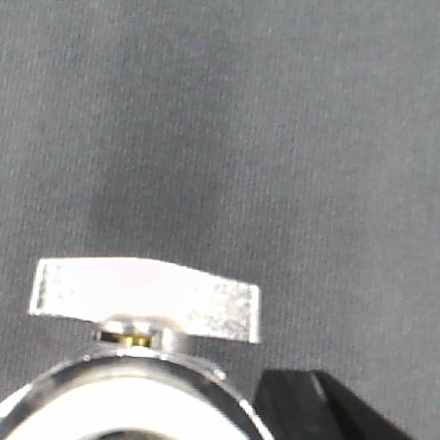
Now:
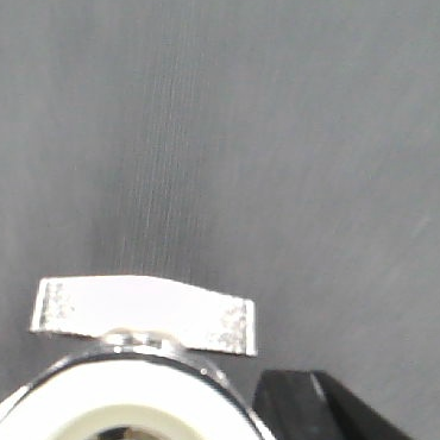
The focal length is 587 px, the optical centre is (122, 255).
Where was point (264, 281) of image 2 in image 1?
[269, 333]
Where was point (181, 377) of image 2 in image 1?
moved
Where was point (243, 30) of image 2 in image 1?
[261, 51]
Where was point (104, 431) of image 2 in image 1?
moved
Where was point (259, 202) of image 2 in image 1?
[268, 248]
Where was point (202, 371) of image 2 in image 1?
moved
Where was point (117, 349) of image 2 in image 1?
moved
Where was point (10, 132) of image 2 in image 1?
[8, 165]
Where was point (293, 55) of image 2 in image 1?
[313, 81]
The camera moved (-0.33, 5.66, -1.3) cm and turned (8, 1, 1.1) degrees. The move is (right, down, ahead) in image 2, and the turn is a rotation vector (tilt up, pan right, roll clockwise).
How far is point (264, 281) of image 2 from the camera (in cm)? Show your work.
Match in image 1: (269, 333)
Lens distortion: small
Without the rotation = (269, 333) rotated by (-8, -1, -1.1) degrees = (264, 415)
Disparity in y = 415 − 281 = 134 px
Pixels from centre = 415 − 255 = 160 px
Depth = (focal length × move down − pixels from centre × move ahead) ÷ disparity = (587 × 5.66 − 160 × (-1.3)) ÷ 134 = (3322.42 − (-208)) ÷ 134 = 3530.42 ÷ 134 = 26.3 cm
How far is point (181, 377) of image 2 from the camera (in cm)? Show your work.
Match in image 1: it moved, so can't triangulate
Estimated depth ≈ 9.6 cm
